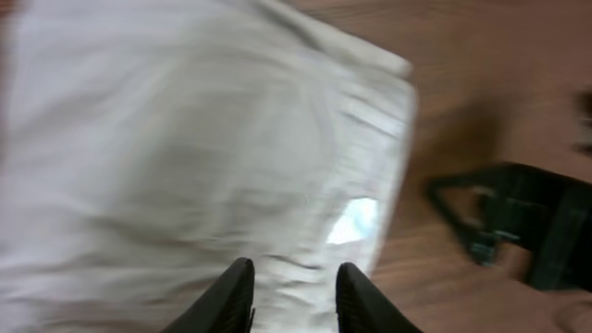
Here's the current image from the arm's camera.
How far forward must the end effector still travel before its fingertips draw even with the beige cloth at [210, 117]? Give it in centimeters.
17.0 centimeters

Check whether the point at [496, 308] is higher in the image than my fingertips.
no

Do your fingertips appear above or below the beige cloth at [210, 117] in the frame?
below

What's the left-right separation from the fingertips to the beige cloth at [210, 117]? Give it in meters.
left 0.071 meters

